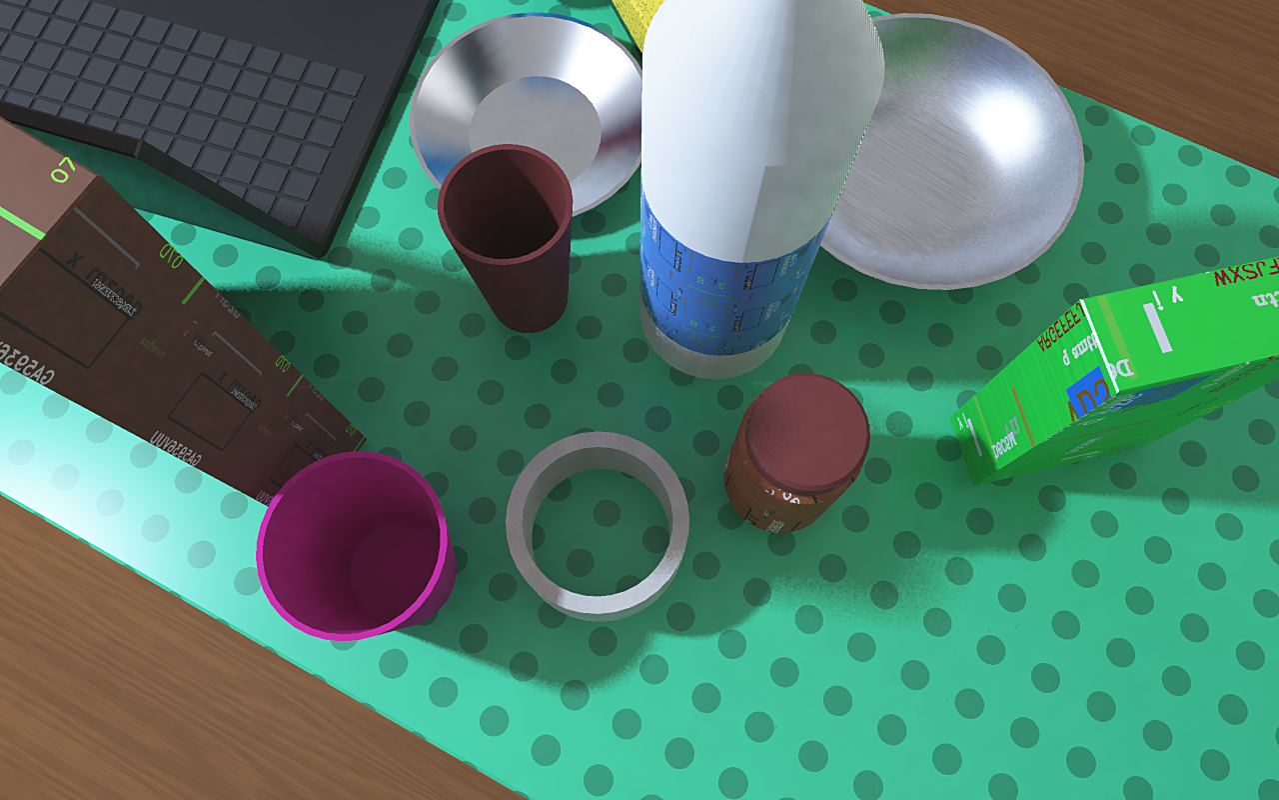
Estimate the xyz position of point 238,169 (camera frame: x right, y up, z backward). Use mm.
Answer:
(-243, 140, -584)

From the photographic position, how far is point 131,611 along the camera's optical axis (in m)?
1.420

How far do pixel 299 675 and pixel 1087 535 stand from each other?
1.181m

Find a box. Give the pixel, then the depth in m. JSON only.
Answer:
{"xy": [1125, 372], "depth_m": 0.381}

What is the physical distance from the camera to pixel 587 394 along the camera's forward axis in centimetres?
55.6

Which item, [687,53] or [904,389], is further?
[904,389]

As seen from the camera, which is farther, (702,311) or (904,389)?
(904,389)

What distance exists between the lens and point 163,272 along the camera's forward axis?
31.9cm

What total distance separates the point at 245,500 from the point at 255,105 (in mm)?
247

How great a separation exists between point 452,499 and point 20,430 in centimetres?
25.1

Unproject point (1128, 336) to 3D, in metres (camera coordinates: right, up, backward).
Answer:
(0.196, 0.025, -0.386)

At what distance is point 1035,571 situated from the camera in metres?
0.526

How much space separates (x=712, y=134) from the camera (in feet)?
1.095

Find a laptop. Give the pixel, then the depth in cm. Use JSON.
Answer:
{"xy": [215, 102], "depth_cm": 59.8}

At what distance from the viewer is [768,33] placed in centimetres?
30.4

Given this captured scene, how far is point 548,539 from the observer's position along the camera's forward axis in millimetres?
530

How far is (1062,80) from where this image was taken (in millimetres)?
1704

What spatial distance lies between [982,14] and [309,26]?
58.09 inches

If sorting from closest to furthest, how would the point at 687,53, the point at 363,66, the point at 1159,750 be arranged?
the point at 687,53, the point at 1159,750, the point at 363,66
